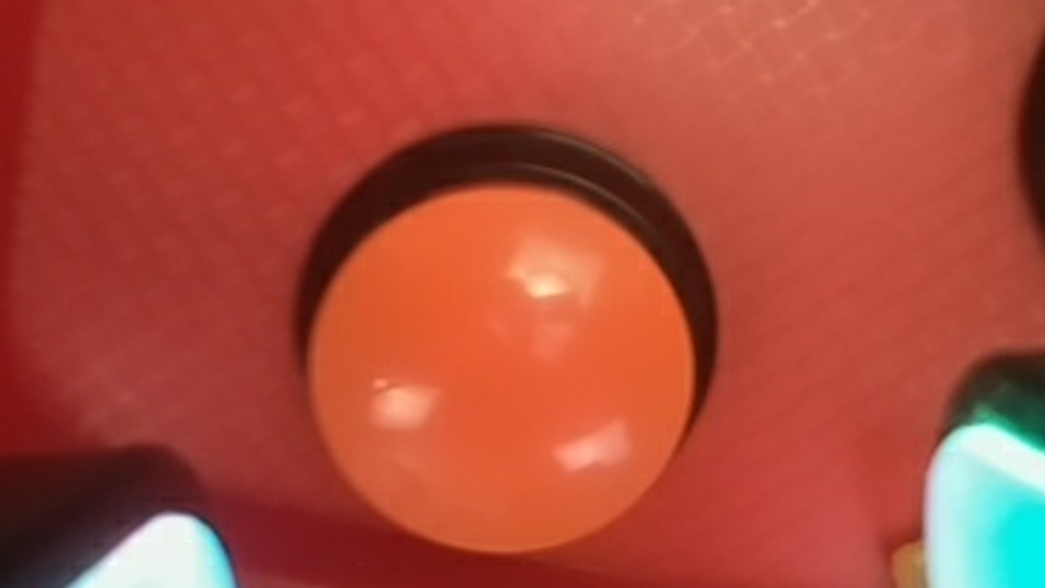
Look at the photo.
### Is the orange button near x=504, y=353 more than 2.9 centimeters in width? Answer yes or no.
yes

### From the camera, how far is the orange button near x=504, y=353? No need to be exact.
It's about 16 centimeters away.

